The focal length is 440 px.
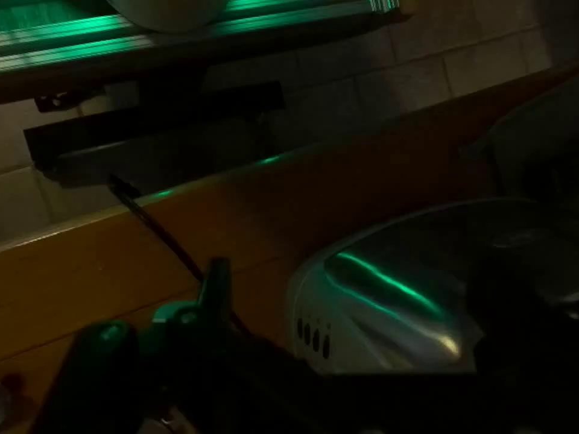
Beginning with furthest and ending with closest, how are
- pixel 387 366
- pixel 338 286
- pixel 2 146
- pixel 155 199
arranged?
pixel 2 146, pixel 155 199, pixel 338 286, pixel 387 366

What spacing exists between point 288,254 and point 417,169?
0.148 metres

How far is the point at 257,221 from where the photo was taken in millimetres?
385

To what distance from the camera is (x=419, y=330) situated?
283 millimetres

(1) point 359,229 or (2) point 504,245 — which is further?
(1) point 359,229

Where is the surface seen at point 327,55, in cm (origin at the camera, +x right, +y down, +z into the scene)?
(10.8, -47.1, 129.7)

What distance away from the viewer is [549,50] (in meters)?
1.518

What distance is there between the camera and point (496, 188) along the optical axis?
451 mm

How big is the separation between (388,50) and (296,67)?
30.1cm

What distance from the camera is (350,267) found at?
1.124 feet

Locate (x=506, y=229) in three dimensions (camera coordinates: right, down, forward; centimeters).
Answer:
(16.9, 1.0, 35.5)

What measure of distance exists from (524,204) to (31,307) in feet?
1.363

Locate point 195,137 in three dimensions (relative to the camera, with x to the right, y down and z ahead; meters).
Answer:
(-0.256, -0.215, 1.190)

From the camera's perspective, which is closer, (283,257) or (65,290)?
(65,290)

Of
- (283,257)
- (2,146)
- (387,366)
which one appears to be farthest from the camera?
(2,146)

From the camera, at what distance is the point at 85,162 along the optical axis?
1112 millimetres

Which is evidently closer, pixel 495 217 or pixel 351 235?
pixel 495 217

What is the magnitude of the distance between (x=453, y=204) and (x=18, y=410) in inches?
15.95

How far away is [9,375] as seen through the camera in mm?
336

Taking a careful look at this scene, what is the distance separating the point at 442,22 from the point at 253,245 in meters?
1.303

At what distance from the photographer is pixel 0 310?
331 mm

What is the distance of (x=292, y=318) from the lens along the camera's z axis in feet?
1.172
